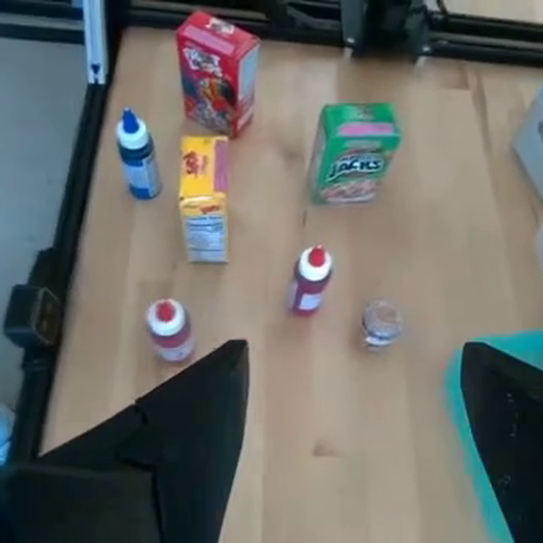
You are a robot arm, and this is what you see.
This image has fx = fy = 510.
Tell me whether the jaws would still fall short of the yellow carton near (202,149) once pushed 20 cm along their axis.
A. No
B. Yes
B
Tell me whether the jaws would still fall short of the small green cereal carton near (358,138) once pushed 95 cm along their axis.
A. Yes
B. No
B
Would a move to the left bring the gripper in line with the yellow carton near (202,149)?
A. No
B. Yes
B
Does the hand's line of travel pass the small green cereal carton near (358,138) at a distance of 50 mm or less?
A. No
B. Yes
B
